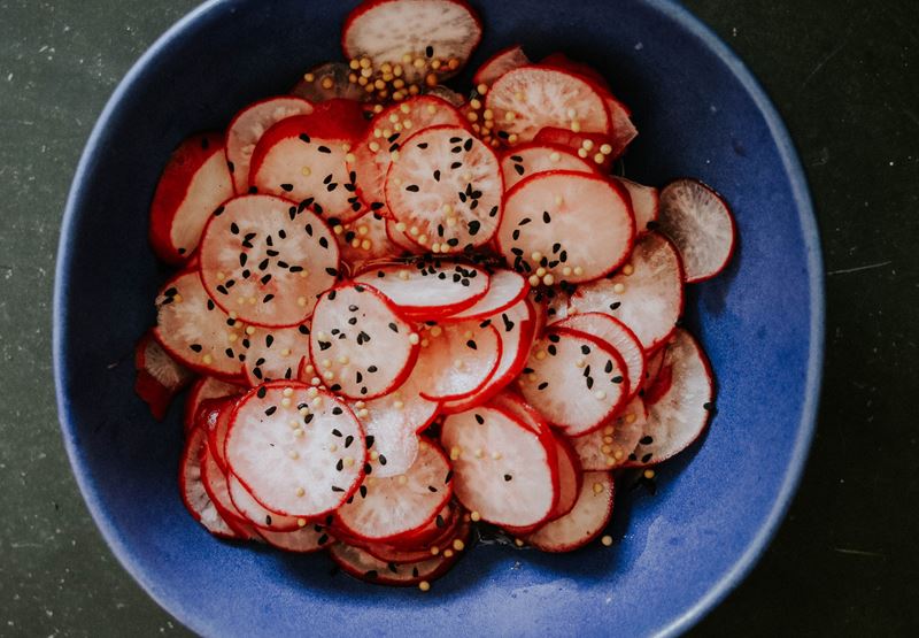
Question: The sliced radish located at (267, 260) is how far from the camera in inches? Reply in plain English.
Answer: The distance from the camera to the sliced radish located at (267, 260) comes out to 12 inches.

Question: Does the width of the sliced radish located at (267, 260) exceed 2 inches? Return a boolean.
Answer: false

